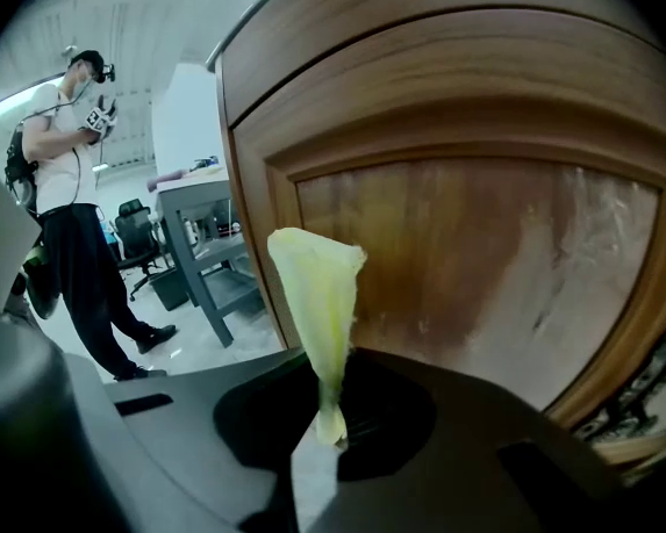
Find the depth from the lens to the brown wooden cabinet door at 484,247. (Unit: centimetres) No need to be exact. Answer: 5
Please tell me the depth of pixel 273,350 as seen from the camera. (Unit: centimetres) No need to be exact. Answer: 74
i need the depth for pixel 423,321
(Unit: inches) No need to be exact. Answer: 3
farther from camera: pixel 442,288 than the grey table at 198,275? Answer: Nope.
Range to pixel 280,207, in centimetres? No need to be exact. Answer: 10
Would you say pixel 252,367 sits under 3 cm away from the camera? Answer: Nope.
